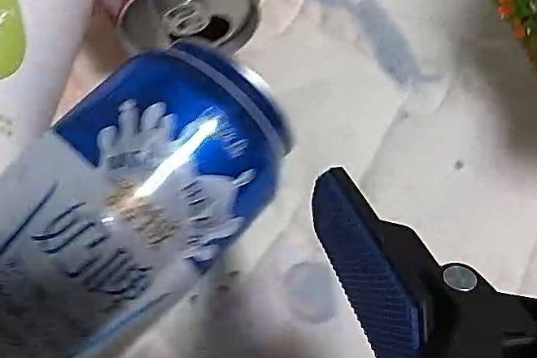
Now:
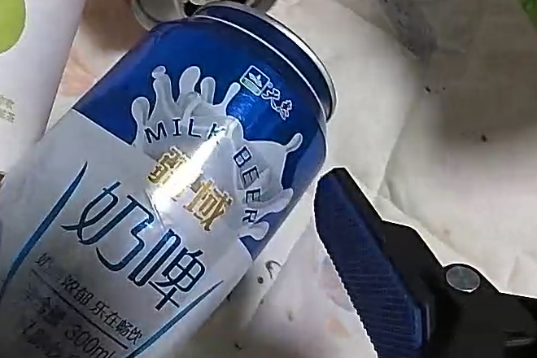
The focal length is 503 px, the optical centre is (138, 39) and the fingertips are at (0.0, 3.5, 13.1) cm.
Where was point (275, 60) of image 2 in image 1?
[232, 101]
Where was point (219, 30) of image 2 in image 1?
[184, 68]
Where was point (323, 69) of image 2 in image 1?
[279, 110]
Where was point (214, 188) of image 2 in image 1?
[164, 215]
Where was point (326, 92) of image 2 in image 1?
[281, 132]
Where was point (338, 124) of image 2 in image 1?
[304, 153]
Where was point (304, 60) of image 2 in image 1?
[260, 101]
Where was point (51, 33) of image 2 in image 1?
[49, 60]
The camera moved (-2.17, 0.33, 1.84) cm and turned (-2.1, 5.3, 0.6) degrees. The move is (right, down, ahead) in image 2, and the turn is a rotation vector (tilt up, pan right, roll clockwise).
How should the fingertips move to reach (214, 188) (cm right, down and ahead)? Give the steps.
In image 1: (164, 215)
Lens distortion: small
With the camera's turn undone = (164, 215) rotated by (2.1, -5.3, -0.6) degrees = (119, 194)
Parallax in x = 119 - 214 = -95 px
Pixels from centre = 119 - 138 = -19 px
Depth = (focal length · move right - pixels from centre · move ahead) / parallax = (503 · (-2.17) - (-19) · 1.84) / (-95) = (-1091.51 - (-34.96)) / (-95) = -1056.55 / (-95) = 11.1 cm
Right of the camera ≈ 1.8 cm
Down from the camera ≈ 3.5 cm
Offset = (right, down, depth) - fingertips = (1.8, 3.5, 11.1) - (0.0, 3.5, 13.1) = (1.8, 0.0, -2.0) cm
Between the fingers? yes
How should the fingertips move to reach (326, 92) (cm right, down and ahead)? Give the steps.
In image 1: (281, 132)
Lens distortion: small
With the camera's turn undone = (281, 132) rotated by (2.1, -5.3, -0.6) degrees = (232, 110)
Parallax in x = 232 - 326 = -94 px
Pixels from centre = 232 - 138 = 94 px
Depth = (focal length · move right - pixels from centre · move ahead) / parallax = (503 · (-2.17) - 94 · 1.84) / (-94) = (-1091.51 - 172.96) / (-94) = -1264.47 / (-94) = 13.5 cm
Right of the camera ≈ 5.3 cm
Down from the camera ≈ 1.5 cm
Offset = (right, down, depth) - fingertips = (5.3, 1.5, 13.5) - (0.0, 3.5, 13.1) = (5.3, -2.0, 0.4) cm
Between the fingers? no
